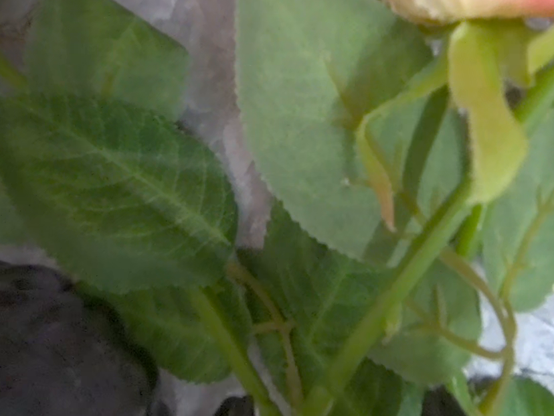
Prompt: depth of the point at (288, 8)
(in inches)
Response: Close to 2.9 inches.

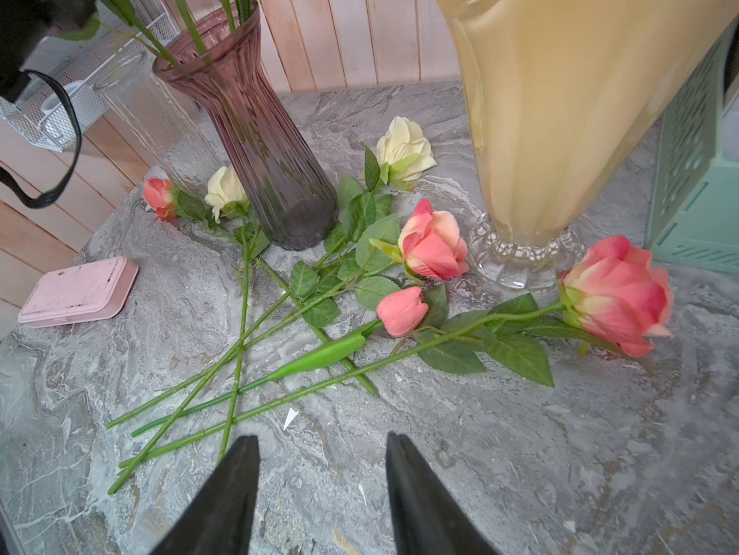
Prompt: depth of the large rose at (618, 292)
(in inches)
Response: Close to 8.9 inches.

